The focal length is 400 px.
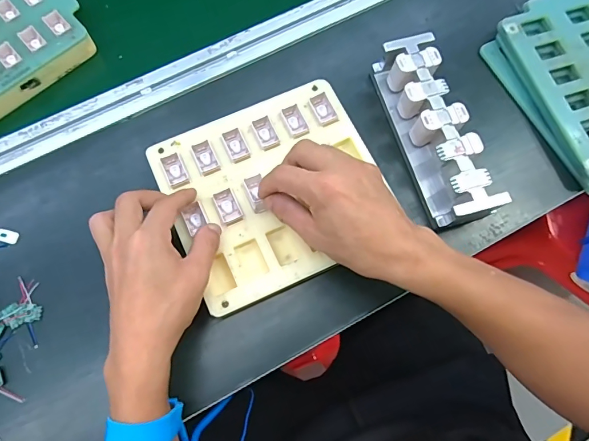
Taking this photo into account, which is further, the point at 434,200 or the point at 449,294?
the point at 434,200

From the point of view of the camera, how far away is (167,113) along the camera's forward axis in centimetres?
41.9

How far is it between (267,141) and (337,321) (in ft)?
0.61

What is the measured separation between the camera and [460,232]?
406mm

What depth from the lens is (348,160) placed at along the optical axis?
313 mm

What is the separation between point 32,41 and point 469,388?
0.63 metres

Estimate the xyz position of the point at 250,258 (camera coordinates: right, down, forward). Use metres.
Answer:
(-0.040, 0.035, 0.358)

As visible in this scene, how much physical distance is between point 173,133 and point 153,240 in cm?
16.9

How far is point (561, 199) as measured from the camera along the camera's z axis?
0.42 metres

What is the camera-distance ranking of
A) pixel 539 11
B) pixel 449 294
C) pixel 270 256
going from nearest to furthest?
pixel 449 294 → pixel 270 256 → pixel 539 11

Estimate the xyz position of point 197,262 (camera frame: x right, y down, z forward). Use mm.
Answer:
(-76, 33, 307)

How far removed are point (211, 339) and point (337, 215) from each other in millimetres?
166

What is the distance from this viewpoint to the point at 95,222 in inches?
12.36

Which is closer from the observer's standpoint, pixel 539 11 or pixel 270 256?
pixel 270 256

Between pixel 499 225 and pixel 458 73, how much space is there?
18.0 cm

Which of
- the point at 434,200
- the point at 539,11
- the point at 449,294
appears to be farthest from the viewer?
the point at 539,11

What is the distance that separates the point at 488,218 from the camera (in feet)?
1.34

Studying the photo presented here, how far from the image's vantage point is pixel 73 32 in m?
0.43

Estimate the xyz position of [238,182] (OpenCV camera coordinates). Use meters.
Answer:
(-0.054, -0.037, 0.376)

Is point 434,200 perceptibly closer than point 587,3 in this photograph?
Yes

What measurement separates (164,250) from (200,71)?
239mm

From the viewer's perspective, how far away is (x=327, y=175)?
11.96 inches

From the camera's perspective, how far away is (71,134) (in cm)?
40.6
